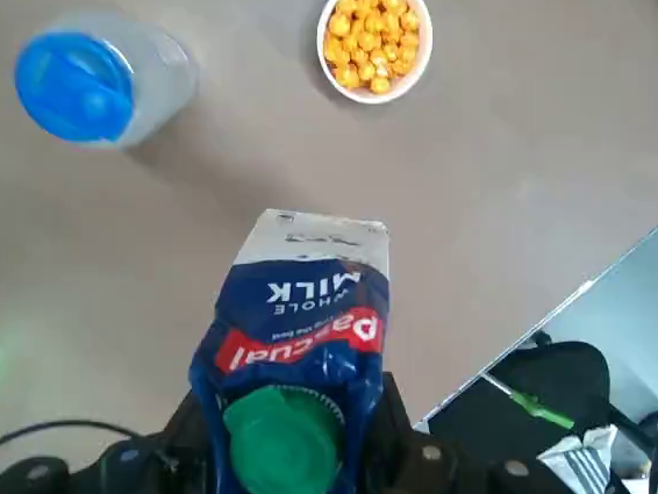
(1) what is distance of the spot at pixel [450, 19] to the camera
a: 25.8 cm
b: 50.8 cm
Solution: b
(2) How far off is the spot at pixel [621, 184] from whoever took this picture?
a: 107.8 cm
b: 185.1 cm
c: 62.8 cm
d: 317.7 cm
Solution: c
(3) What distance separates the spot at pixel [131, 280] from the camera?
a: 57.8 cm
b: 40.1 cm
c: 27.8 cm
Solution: a
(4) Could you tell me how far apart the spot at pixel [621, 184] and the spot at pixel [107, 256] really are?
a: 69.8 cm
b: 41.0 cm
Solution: a
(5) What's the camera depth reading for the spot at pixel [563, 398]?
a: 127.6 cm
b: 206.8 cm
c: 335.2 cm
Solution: a
